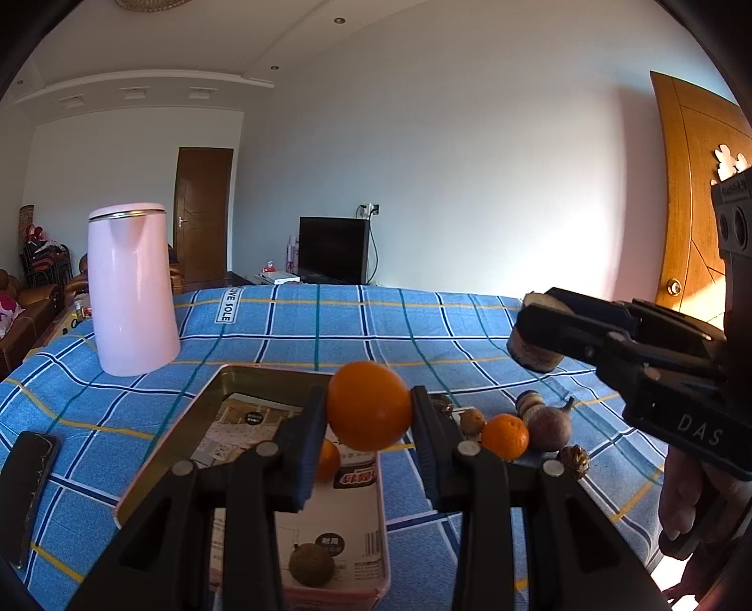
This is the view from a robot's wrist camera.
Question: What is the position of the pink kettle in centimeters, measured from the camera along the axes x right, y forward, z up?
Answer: -28.3, 24.9, 6.9

